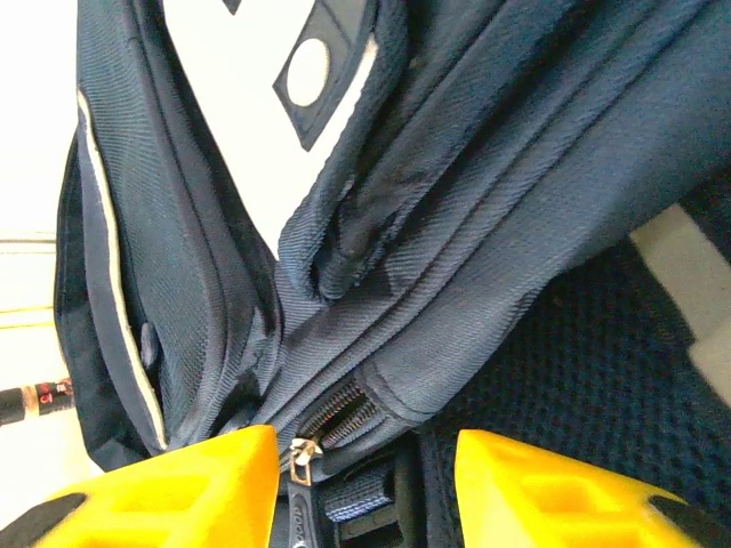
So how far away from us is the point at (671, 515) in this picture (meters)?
The depth is 0.06 m.

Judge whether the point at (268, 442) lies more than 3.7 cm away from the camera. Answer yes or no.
Yes

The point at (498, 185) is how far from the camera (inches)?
I'd estimate 3 in.

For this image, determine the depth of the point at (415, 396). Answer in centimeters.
Close to 11 cm.

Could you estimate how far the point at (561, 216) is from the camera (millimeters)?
Looks like 76 mm.

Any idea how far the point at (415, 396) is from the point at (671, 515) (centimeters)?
My estimate is 6 cm.

